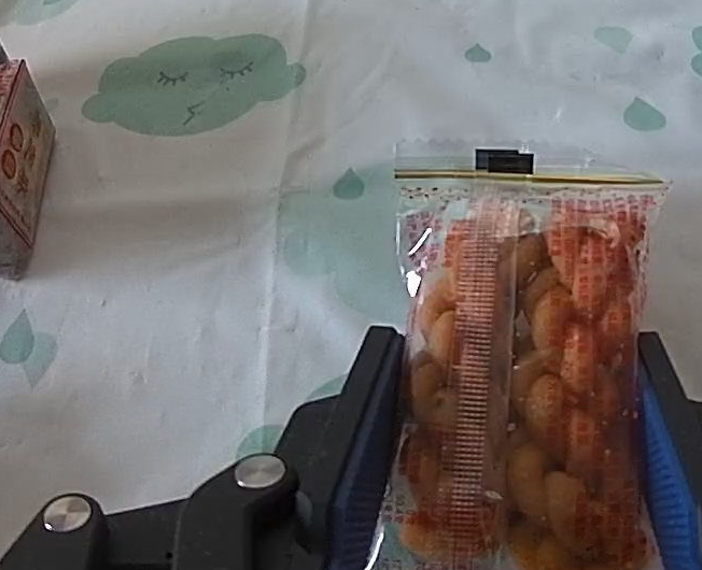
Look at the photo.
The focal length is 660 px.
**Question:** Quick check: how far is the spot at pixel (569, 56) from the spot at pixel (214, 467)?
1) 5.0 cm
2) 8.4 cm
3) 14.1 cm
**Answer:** 3

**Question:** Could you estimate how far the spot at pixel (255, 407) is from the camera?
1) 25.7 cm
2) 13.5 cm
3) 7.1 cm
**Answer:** 2

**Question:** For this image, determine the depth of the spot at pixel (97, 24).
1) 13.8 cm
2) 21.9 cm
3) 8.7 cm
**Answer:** 2

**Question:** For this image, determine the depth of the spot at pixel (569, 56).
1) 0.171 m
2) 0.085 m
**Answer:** 1

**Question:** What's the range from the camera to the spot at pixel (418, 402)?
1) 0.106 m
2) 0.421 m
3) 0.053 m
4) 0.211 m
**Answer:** 1

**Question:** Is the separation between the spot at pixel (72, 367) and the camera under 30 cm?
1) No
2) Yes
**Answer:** 2

